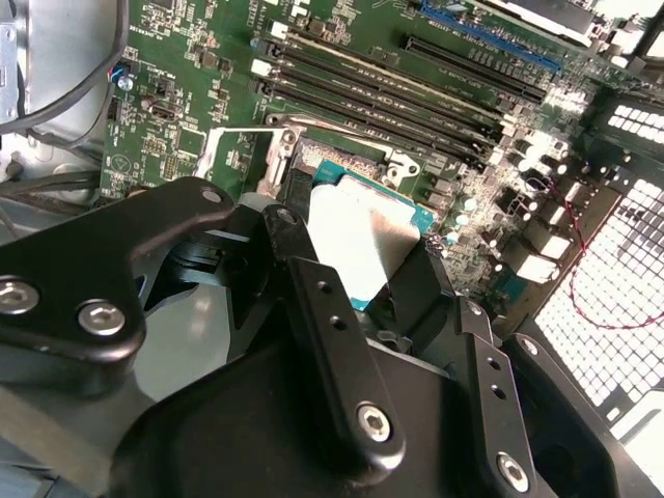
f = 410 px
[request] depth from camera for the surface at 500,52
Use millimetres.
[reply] The camera is separated from the surface at 500,52 by 235 millimetres.
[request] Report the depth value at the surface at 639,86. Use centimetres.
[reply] From where the picture was taken, the surface at 639,86 is about 19.1 centimetres away.
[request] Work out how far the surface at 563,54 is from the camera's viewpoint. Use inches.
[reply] The distance between the lens and the surface at 563,54 is 7.4 inches.
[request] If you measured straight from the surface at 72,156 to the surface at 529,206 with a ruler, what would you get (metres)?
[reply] From the surface at 72,156 to the surface at 529,206 it is 0.309 metres.
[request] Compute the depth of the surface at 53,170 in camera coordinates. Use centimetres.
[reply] The range from the camera to the surface at 53,170 is 27.8 centimetres.
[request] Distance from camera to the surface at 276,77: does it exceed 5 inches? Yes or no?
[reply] yes
